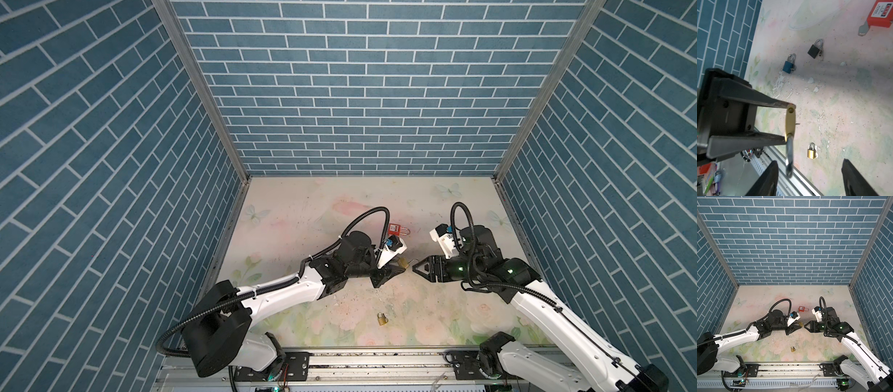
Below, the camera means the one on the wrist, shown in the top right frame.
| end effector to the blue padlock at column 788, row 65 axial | 13 in |
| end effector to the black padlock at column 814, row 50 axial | 12 in |
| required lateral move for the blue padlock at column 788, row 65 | left |
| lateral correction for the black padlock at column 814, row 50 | right |
